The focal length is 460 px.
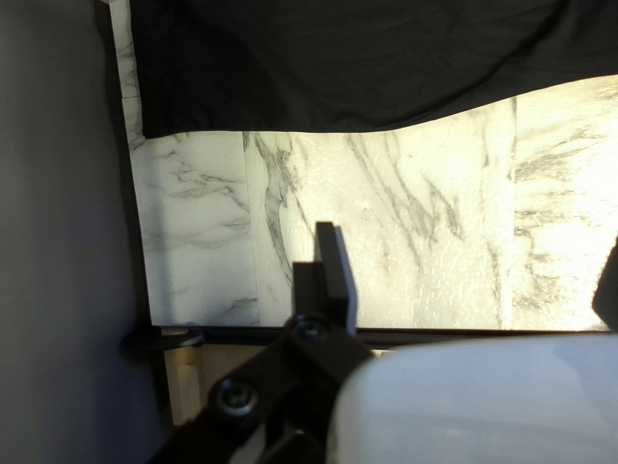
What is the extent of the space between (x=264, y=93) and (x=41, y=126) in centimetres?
24.8

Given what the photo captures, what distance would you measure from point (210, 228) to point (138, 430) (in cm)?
31.5

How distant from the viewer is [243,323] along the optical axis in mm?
613

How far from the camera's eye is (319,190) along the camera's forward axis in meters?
0.56

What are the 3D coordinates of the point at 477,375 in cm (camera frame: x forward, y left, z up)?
(7.3, -2.6, -2.2)

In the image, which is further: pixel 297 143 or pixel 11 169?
pixel 297 143

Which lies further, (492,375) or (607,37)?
(607,37)

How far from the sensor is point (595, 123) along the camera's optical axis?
505 mm

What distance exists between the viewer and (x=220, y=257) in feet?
1.97

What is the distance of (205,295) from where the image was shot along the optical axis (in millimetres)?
614

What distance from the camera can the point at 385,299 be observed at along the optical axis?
22.70 inches

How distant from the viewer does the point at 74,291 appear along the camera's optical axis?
1.717 ft

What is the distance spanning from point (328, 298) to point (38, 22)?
530 mm

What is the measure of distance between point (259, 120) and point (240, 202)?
103 mm

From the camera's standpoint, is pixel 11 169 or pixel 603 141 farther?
pixel 603 141

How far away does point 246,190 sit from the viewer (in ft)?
1.90

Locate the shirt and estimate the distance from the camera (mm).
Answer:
(342, 65), 534 mm

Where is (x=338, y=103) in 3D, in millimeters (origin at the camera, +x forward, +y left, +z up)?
(542, -33, 148)
